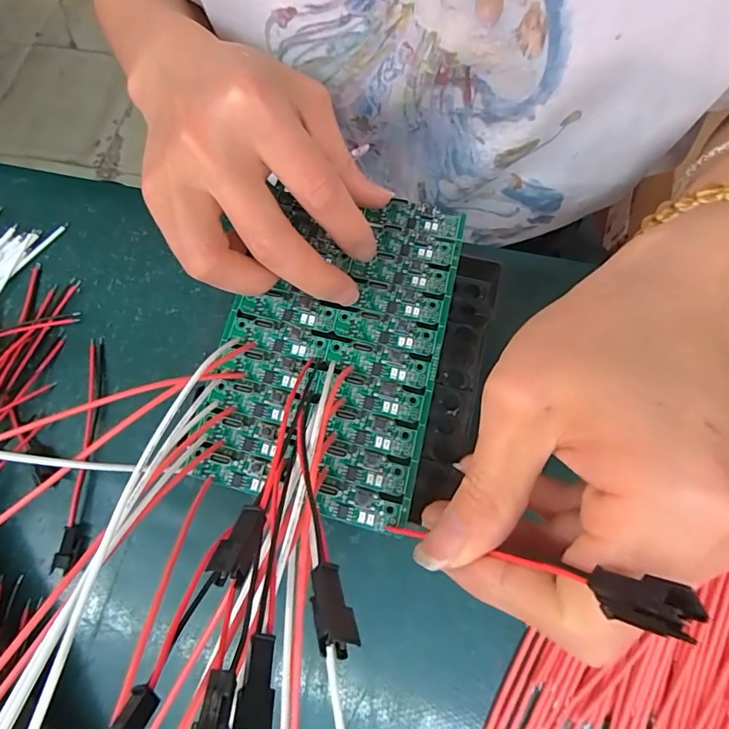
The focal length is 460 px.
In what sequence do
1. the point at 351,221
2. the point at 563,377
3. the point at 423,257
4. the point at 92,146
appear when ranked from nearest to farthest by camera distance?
the point at 563,377
the point at 351,221
the point at 423,257
the point at 92,146

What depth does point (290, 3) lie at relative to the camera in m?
0.19

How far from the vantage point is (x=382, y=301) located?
201 mm

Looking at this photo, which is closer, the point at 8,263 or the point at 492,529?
the point at 492,529

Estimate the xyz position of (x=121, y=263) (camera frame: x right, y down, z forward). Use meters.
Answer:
(-0.130, -0.055, 0.230)

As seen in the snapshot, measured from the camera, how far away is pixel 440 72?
196 mm

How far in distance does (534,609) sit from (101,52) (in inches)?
62.63

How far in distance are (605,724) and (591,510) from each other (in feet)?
0.40

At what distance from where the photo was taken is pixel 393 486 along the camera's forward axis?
0.18 m

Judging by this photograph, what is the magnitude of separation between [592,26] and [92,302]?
0.25 meters

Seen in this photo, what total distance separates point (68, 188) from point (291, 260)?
170 millimetres

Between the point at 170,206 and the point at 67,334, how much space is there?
10.5 cm

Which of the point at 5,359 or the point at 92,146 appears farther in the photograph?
the point at 92,146

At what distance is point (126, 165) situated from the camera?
3.536 ft

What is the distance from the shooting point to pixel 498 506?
5.49 inches

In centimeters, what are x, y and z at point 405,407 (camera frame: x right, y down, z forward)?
(1.5, 1.6, 19.1)

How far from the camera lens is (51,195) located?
0.24 meters

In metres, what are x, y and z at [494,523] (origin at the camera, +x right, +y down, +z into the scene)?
(0.035, 0.043, 0.139)

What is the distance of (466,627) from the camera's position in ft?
0.64

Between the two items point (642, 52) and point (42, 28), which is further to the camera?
point (42, 28)

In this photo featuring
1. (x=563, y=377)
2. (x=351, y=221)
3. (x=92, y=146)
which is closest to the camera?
(x=563, y=377)

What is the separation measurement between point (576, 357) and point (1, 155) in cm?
146.6

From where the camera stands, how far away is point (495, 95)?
19.9 centimetres
